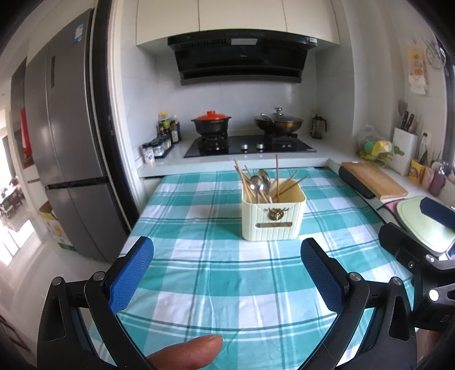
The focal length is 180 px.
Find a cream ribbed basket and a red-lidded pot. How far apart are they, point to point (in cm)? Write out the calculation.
Cream ribbed basket: at (264, 221), depth: about 42.5 cm
Red-lidded pot: at (212, 123), depth: about 98.3 cm
Difference in the image plane: about 49.3 cm
Depth difference = 98.3 - 42.5 = 55.8 cm
Distance = sqrt(difference in the image plane^2 + depth difference^2) = sqrt(49.3^2 + 55.8^2) = 74.5 cm
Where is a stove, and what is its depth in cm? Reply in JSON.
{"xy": [220, 144], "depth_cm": 105.4}
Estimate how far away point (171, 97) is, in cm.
118.6
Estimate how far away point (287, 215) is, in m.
0.41
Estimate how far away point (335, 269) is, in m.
0.07
